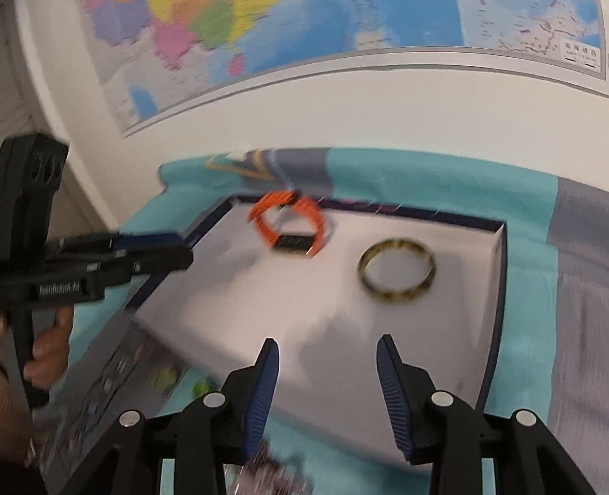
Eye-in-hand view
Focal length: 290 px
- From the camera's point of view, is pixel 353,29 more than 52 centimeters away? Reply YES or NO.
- NO
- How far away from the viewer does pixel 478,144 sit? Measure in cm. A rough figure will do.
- Roughly 23 centimeters
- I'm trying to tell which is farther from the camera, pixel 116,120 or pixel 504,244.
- Pixel 116,120
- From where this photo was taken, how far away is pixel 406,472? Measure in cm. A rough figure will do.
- Roughly 11 centimeters
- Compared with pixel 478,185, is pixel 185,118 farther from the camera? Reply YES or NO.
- YES
